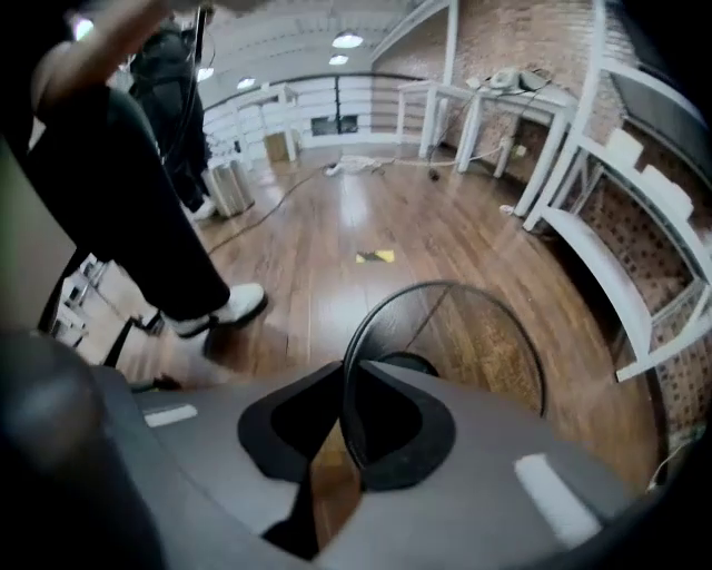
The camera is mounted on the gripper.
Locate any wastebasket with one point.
(484, 344)

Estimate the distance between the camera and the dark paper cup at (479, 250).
I can't spot any dark paper cup.

